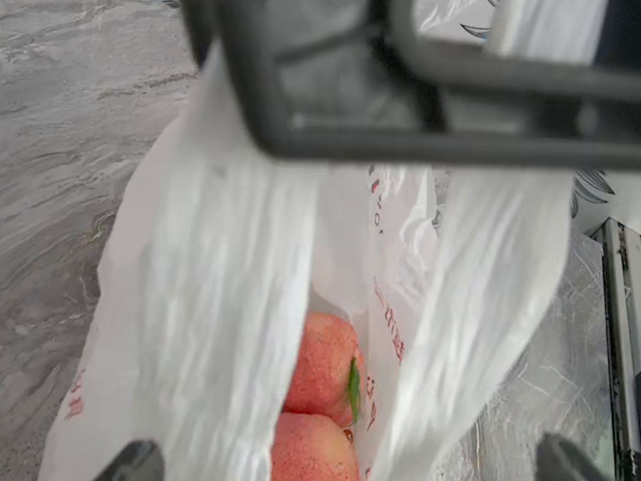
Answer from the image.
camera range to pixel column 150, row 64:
0.571 metres.
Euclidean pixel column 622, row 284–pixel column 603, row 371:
0.128 metres.
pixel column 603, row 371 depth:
0.509 metres.
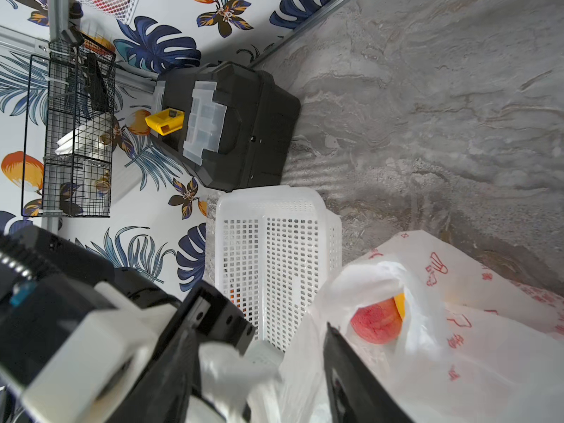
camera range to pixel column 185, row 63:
0.632 metres.
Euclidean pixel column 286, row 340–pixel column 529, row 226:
0.401 metres.
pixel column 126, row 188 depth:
0.655 metres.
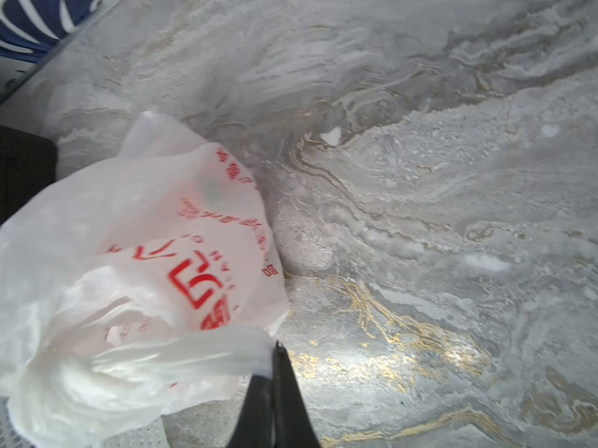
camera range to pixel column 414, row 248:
0.256 metres.
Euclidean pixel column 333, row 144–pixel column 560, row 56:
0.192 metres.
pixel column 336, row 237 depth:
0.274 metres.
